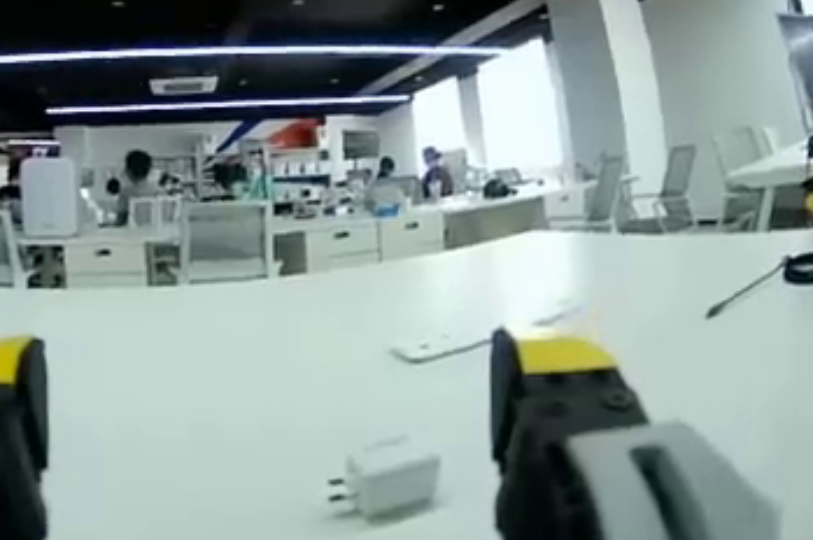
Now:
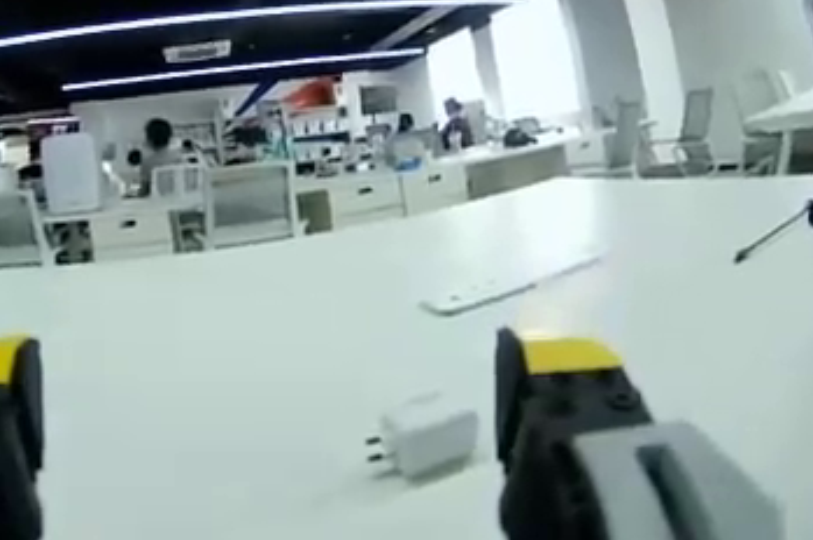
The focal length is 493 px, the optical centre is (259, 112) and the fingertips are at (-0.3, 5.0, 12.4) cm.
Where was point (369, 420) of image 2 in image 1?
[334, 461]
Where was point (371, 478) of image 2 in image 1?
[332, 517]
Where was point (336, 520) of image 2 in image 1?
out of view
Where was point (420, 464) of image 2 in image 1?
[381, 505]
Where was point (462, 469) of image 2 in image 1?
[422, 511]
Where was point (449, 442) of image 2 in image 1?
[410, 485]
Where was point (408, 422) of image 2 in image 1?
[372, 464]
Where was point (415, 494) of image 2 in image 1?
[376, 533]
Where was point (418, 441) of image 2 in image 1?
[380, 482]
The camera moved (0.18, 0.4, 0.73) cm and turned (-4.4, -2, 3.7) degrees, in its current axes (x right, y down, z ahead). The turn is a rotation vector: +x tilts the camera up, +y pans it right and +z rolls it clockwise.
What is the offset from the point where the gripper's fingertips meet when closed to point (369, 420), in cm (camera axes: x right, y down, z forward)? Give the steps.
Same point in image 1: (334, 461)
Lens distortion: too large to triangulate
Estimated depth ~ 28.7 cm
Right of the camera ~ 7.6 cm
Down from the camera ~ 21.4 cm
Offset = (right, down, depth) - fingertips = (7.6, 21.4, 28.7) - (-0.3, 5.0, 12.4) = (7.9, 16.4, 16.3) cm
Between the fingers? no
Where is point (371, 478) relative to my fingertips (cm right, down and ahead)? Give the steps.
Same point in image 1: (332, 517)
Lens distortion: too large to triangulate
Estimated depth ~ 21.9 cm
Right of the camera ~ 6.4 cm
Down from the camera ~ 21.0 cm
Offset = (right, down, depth) - fingertips = (6.4, 21.0, 21.9) - (-0.3, 5.0, 12.4) = (6.7, 16.0, 9.5) cm
Between the fingers? no
